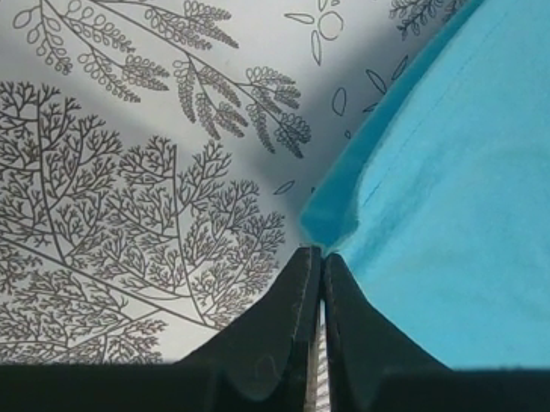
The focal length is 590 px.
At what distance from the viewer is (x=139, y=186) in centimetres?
16.5

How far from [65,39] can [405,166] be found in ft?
0.37

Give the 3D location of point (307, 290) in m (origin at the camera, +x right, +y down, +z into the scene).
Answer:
(0.006, 0.016, 0.113)

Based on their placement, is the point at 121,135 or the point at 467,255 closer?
the point at 121,135

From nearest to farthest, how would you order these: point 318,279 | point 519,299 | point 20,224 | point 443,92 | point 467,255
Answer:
1. point 318,279
2. point 20,224
3. point 443,92
4. point 467,255
5. point 519,299

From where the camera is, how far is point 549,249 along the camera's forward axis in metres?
0.27

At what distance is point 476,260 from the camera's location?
0.24 meters

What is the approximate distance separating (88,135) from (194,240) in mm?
46

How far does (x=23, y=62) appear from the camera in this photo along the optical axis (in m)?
0.14

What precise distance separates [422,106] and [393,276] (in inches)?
2.73

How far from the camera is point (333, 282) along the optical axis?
116mm

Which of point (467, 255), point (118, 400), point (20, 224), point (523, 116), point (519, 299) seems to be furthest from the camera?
point (519, 299)

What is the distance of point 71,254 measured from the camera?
0.17 meters

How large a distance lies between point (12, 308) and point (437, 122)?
141mm

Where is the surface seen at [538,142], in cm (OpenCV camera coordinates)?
(10.5, -2.5, 22.8)

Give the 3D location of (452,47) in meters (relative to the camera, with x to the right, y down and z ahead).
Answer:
(0.056, -0.050, 0.183)

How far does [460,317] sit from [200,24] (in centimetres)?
17.7

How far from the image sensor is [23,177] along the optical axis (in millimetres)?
151

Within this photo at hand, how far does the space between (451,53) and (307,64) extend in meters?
0.05

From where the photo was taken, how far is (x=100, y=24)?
0.14 m

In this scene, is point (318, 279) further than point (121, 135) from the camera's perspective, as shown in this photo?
No

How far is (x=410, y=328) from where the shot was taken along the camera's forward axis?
0.803ft
